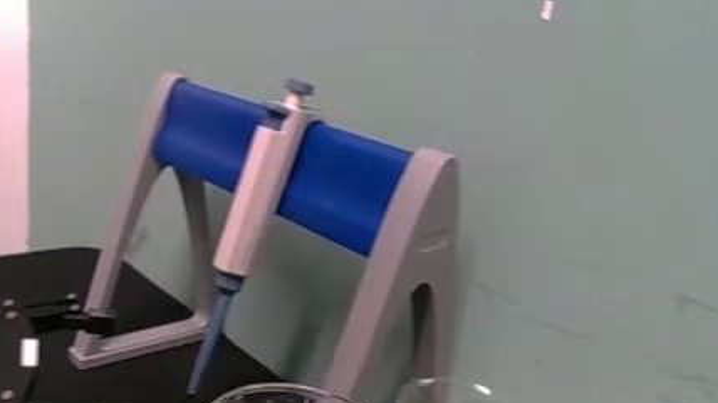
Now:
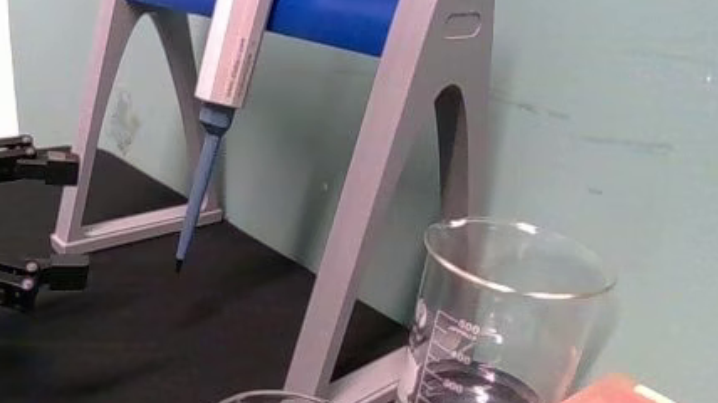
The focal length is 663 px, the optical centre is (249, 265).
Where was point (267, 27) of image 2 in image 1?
[276, 212]
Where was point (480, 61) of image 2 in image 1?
[447, 262]
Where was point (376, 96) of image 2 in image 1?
[363, 291]
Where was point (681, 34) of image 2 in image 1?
[602, 256]
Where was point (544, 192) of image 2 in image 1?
[497, 357]
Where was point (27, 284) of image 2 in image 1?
out of view
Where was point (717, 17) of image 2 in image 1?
[627, 249]
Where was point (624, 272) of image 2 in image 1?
out of view
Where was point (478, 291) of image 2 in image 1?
out of view
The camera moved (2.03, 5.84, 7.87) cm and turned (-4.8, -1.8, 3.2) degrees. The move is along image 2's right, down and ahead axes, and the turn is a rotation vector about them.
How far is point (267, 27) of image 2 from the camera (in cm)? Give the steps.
In image 1: (276, 212)
Lens distortion: small
Corrected for the turn = (276, 212) rotated by (4.8, 1.8, -3.2) degrees = (293, 153)
Parallax in y = 153 - 27 = 126 px
Pixels from centre = 153 - 265 = -112 px
Depth = (focal length * move down - pixels from centre * move ahead) / parallax = (663 * 5.84 - (-112) * 7.87) / 126 = (3871.92 - (-881.44)) / 126 = 4753.36 / 126 = 37.7 cm
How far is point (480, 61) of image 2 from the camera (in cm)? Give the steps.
In image 1: (447, 262)
Lens distortion: small
Corrected for the turn = (447, 262) rotated by (4.8, 1.8, -3.2) degrees = (469, 194)
Parallax in y = 194 - 61 = 133 px
Pixels from centre = 194 - 265 = -71 px
Depth = (focal length * move down - pixels from centre * move ahead) / parallax = (663 * 5.84 - (-71) * 7.87) / 133 = (3871.92 - (-558.77)) / 133 = 4430.69 / 133 = 33.3 cm
